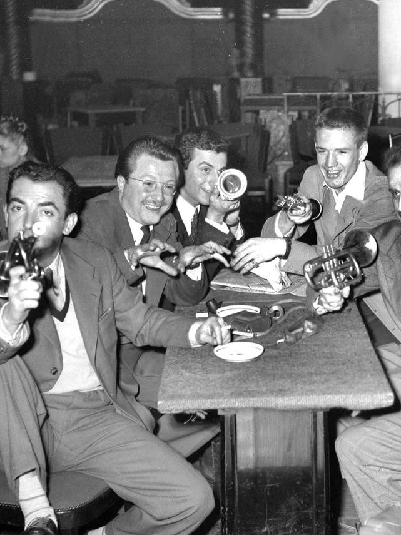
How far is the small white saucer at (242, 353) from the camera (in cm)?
284.6
